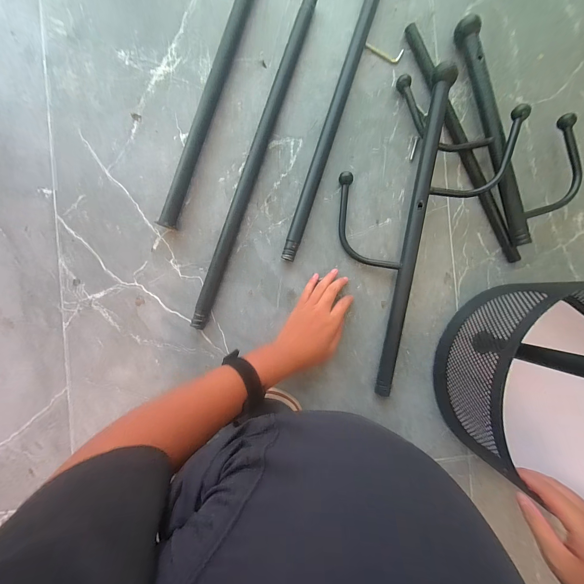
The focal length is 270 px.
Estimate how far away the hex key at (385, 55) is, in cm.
47.8
